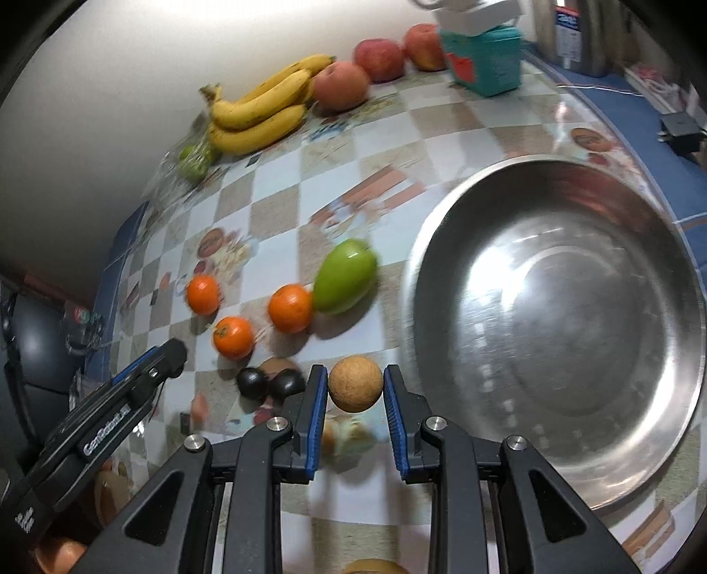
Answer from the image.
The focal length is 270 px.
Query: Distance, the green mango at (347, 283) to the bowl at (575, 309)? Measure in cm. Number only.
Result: 15.6
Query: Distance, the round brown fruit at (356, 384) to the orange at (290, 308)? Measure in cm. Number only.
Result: 8.9
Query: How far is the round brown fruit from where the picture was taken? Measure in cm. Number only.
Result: 11.3
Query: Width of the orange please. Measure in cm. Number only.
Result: 3.4
